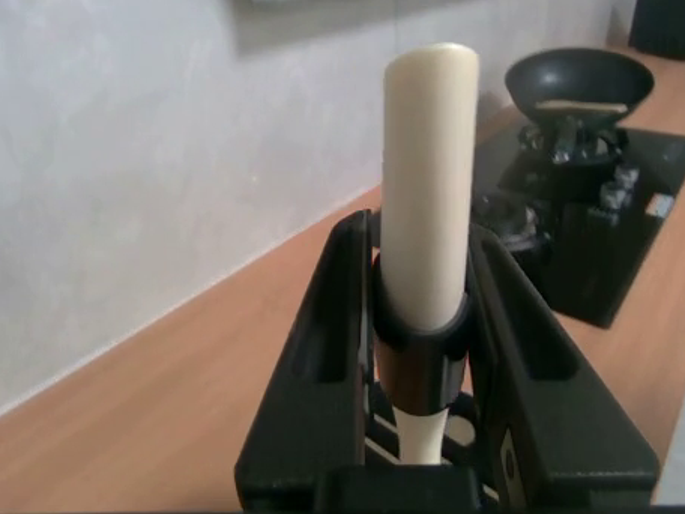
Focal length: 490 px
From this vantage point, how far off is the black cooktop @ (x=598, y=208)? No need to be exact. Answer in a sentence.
It's 0.77 meters away.
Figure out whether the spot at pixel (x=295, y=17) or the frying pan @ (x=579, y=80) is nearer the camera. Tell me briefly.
Looks like the spot at pixel (x=295, y=17).
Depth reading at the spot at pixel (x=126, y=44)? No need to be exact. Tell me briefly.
Depth: 0.54 meters.
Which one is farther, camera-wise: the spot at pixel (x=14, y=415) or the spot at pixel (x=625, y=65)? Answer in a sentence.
The spot at pixel (x=625, y=65) is deeper.
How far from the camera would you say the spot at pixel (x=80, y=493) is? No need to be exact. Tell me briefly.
Looks like 0.45 meters.
